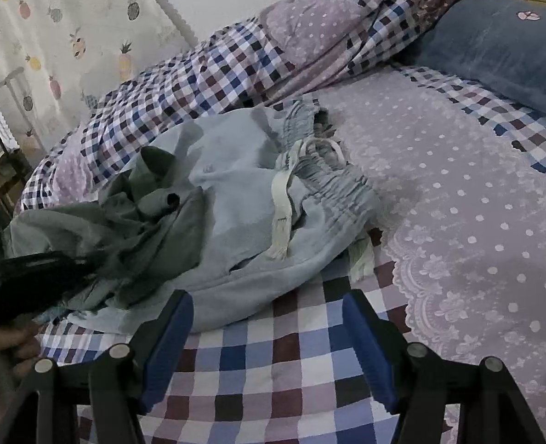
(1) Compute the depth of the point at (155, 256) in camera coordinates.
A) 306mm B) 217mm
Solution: A) 306mm
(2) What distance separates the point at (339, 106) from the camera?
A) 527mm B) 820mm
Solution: A) 527mm
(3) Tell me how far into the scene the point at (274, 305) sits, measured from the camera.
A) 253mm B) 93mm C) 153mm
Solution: A) 253mm
